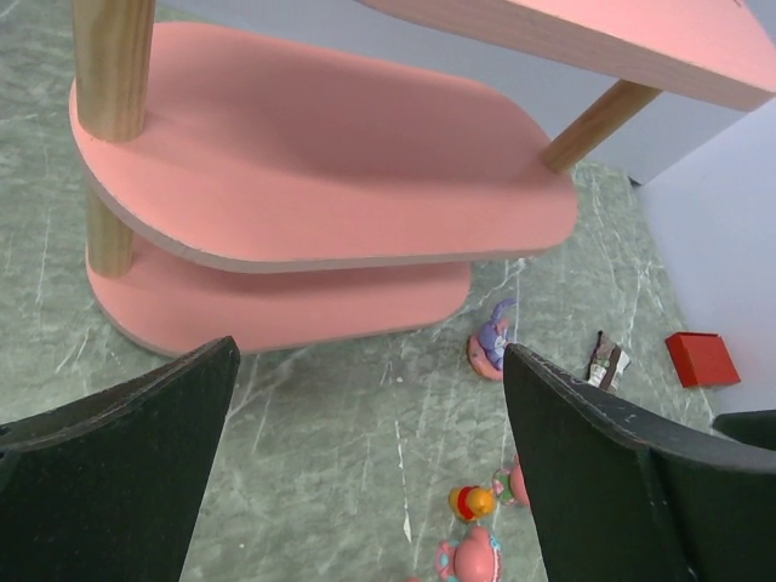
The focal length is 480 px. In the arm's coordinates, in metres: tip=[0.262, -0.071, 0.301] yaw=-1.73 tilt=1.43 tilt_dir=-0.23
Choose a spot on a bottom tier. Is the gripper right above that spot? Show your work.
Bottom tier: pixel (173, 303)
Where the gripper would land: (204, 479)
Gap right in the image ≈ -0.055 m
Gap up in the image ≈ 0.129 m
Image right, in the arm's axes = (cos(yaw), sin(yaw)) = (cos(-1.73), sin(-1.73)) = (-0.159, -0.987)
Image up, in the arm's axes = (-sin(yaw), cos(yaw)) = (0.987, -0.159)
Move = gap right × image right + gap up × image up = -0.055 × (-0.159, -0.987) + 0.129 × (0.987, -0.159) = (0.136, 0.034) m
Target = tip + move = (0.262, -0.071) + (0.136, 0.034) = (0.398, -0.037) m
Distance to move = √(0.136² + 0.034²) = 0.140 m
Lined up (within 0.02 m)? 0.140 ≥ 0.02, so no
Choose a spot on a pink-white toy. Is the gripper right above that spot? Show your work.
Pink-white toy: pixel (473, 560)
Where the gripper would land: (204, 479)
Gap right in the image ≈ 0.221 m
Gap up in the image ≈ -0.051 m
Image right, in the arm's axes = (cos(yaw), sin(yaw)) = (cos(-1.73), sin(-1.73)) = (-0.159, -0.987)
Image up, in the arm's axes = (-sin(yaw), cos(yaw)) = (0.987, -0.159)
Move = gap right × image right + gap up × image up = 0.221 × (-0.159, -0.987) + (-0.051) × (0.987, -0.159) = (-0.085, -0.210) m
Target = tip + move = (0.262, -0.071) + (-0.085, -0.210) = (0.177, -0.281) m
Distance to move = √((-0.085)² + (-0.210)²) = 0.227 m
Lined up (within 0.02 m)? 0.227 ≥ 0.02, so no
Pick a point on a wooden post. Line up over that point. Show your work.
Wooden post: pixel (626, 97)
Where the gripper would land: (204, 479)
Gap right in the image ≈ 0.215 m
Gap up in the image ≈ 0.262 m
Image right, in the arm's axes = (cos(yaw), sin(yaw)) = (cos(-1.73), sin(-1.73)) = (-0.159, -0.987)
Image up, in the arm's axes = (-sin(yaw), cos(yaw)) = (0.987, -0.159)
Move = gap right × image right + gap up × image up = 0.215 × (-0.159, -0.987) + 0.262 × (0.987, -0.159) = (0.224, -0.254) m
Target = tip + move = (0.262, -0.071) + (0.224, -0.254) = (0.486, -0.325) m
Distance to move = √(0.224² + (-0.254)²) = 0.339 m
Lined up to begin with (within 0.02 m)? 0.339 ≥ 0.02, so no
